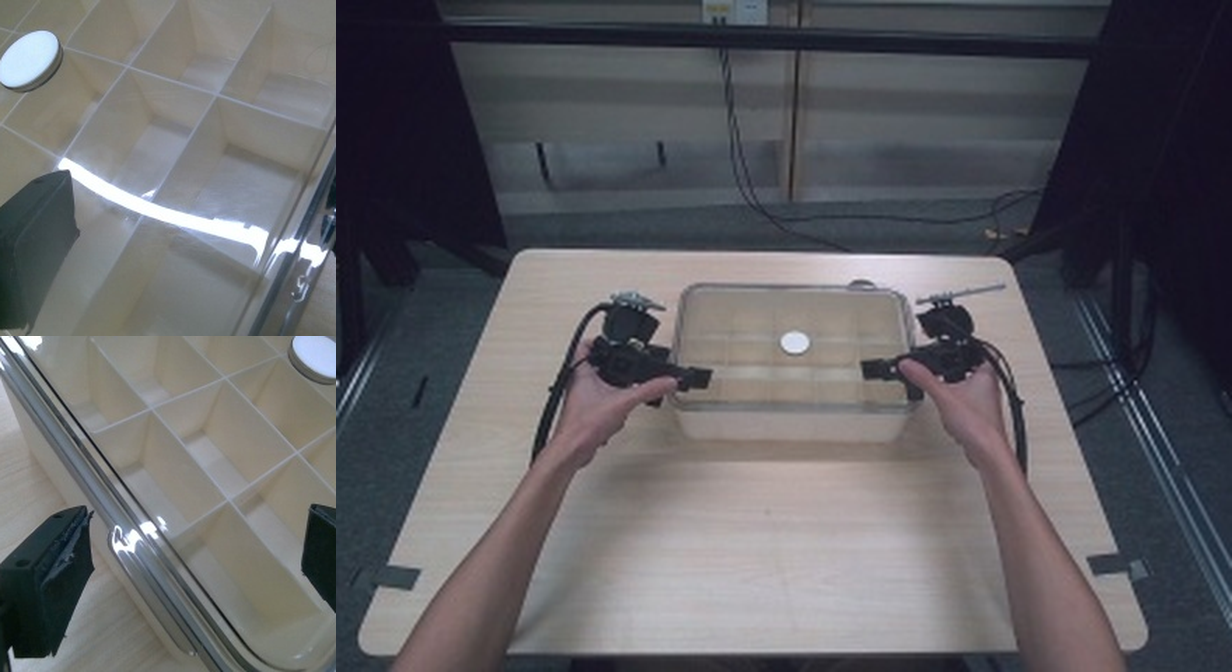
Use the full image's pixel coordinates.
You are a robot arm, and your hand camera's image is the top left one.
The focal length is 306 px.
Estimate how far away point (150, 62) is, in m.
0.183
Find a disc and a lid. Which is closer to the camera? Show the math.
Disc: at (28, 59), depth ≈ 14.5 cm
Lid: at (189, 105), depth ≈ 16.9 cm
Depths: 14.5 < 16.9
Closer to the camera: disc
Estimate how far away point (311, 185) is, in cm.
7.7
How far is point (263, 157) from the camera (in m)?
0.175
